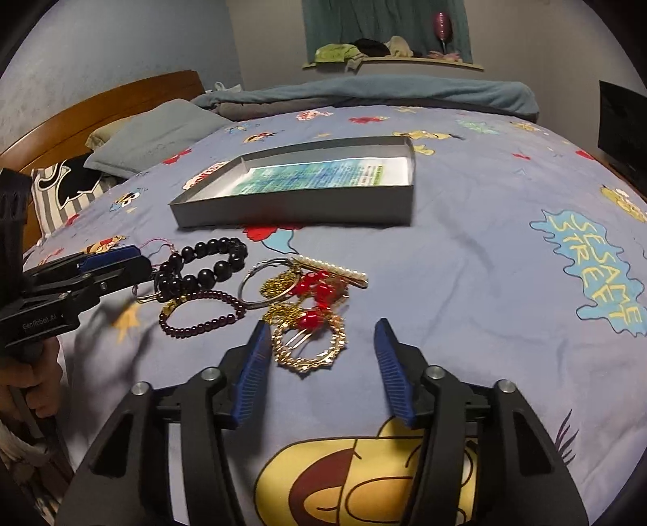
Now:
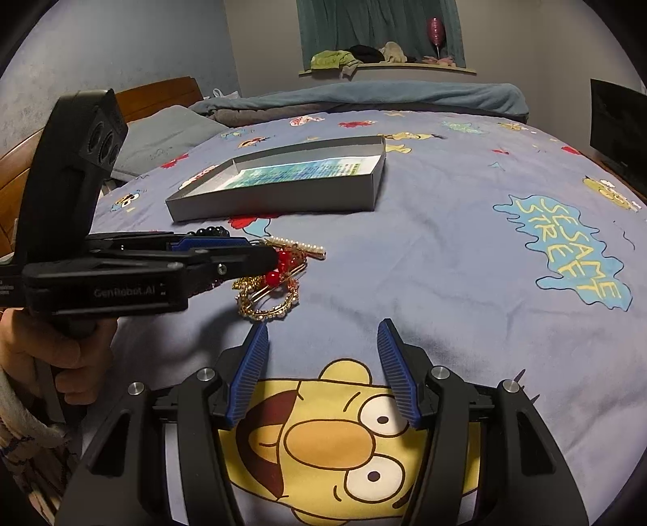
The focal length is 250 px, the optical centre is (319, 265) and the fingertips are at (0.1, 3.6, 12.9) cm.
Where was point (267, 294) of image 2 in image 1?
[308, 337]
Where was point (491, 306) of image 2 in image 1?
[540, 343]
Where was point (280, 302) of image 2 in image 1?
[325, 346]
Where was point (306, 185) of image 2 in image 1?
[333, 193]
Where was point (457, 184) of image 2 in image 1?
[488, 195]
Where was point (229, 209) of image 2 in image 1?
[242, 216]
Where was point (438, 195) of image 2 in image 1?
[472, 208]
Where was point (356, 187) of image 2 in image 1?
[392, 199]
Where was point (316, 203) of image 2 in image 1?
[345, 214]
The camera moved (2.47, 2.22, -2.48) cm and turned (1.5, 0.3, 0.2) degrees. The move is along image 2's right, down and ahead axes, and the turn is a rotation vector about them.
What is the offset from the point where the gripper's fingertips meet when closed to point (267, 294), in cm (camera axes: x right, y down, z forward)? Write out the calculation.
Match in image 1: (308, 337)
Lens distortion: small
Without the rotation = (308, 337) rotated by (-1.5, -0.3, -0.2) degrees = (307, 344)
Parallax in y = 344 − 294 = 50 px
Pixels from centre = 344 − 265 = 79 px
Depth = (focal length × move down − pixels from centre × move ahead) ÷ parallax = (250 × 2.22 − 79 × (-2.48)) ÷ 50 = (555 − (-195.92)) ÷ 50 = 750.92 ÷ 50 = 15.0 cm
Right of the camera = (x − centre x) × depth ÷ focal length = (267 − 319) × 15.0 ÷ 250 = -3.1 cm
Down from the camera = (y − centre y) × depth ÷ focal length = (294 − 265) × 15.0 ÷ 250 = 1.7 cm
From the fingertips = (right, down, depth) − fingertips = (-3.1, 1.7, 15.0) − (0.1, 3.6, 12.9) = (-3.2, -1.9, 2.1) cm
Between the fingers? no
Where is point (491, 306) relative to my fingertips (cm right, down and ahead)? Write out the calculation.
Match in image 1: (540, 343)
Lens distortion: too large to triangulate
Estimated depth ≈ 11.8 cm
Right of the camera ≈ 9.9 cm
Down from the camera ≈ 2.3 cm
From the fingertips = (right, down, depth) − fingertips = (9.9, 2.3, 11.8) − (0.1, 3.6, 12.9) = (9.8, -1.3, -1.1) cm
Between the fingers? no
